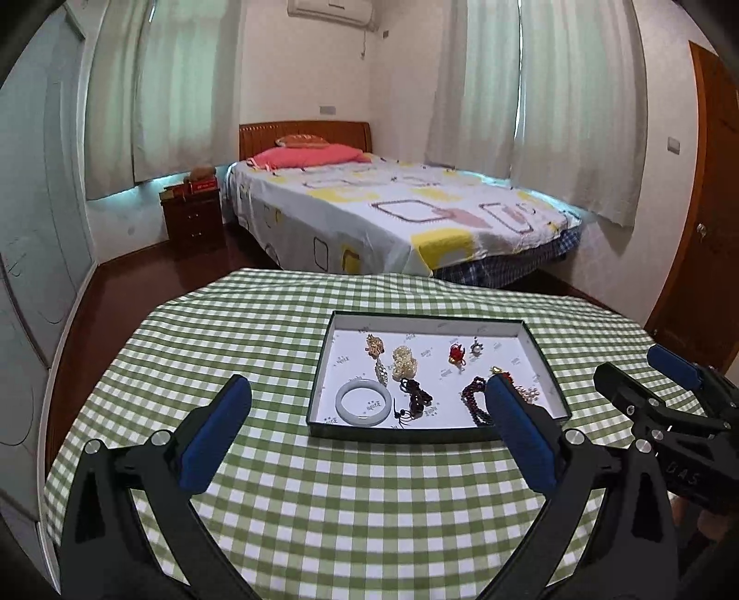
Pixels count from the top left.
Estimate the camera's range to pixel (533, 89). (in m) about 1.189 m
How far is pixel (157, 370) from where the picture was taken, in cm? about 34.2 cm
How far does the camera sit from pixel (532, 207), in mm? about 1251 mm
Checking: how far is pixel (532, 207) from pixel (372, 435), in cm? about 143.1 cm
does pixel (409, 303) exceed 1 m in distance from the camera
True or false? false
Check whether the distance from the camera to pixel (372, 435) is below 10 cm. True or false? false
